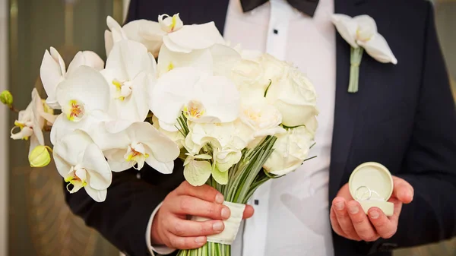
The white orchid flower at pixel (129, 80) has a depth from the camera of 87 centimeters.
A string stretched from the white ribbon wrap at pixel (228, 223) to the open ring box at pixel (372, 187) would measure 21 centimeters.
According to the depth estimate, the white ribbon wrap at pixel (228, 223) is 95 centimeters from the camera.
